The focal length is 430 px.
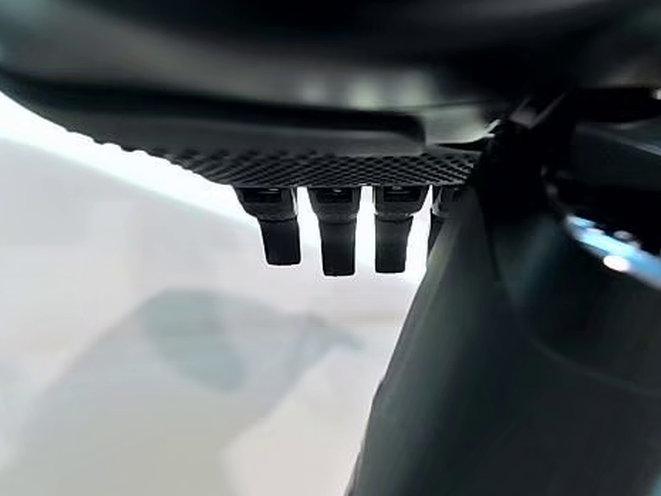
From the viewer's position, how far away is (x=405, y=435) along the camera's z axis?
89 mm

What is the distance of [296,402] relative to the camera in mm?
217

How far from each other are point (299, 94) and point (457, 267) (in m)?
0.041

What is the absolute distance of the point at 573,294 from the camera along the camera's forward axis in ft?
0.192

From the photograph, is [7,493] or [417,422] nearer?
[417,422]

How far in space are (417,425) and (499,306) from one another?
3.3 cm

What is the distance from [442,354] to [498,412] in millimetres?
13

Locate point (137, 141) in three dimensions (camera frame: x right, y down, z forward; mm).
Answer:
(-32, -18, 75)

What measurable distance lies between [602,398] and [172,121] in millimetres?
79

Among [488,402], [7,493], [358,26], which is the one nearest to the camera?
[358,26]

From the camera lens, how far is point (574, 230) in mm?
59

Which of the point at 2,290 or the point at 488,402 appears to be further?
the point at 2,290

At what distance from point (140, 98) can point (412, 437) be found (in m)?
0.078

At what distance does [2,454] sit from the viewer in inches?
6.96

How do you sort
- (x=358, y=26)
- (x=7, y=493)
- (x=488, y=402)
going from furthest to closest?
(x=7, y=493) > (x=488, y=402) > (x=358, y=26)

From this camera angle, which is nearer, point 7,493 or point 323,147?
point 323,147

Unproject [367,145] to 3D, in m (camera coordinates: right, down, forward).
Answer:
(0.006, -0.017, 0.071)

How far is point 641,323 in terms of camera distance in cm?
5.5

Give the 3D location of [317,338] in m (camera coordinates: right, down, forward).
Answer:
(-0.006, 0.048, 0.231)

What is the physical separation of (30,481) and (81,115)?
0.170 metres

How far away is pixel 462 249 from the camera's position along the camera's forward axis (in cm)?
7.7

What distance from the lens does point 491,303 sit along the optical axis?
0.226ft

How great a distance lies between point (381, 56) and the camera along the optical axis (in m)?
0.056
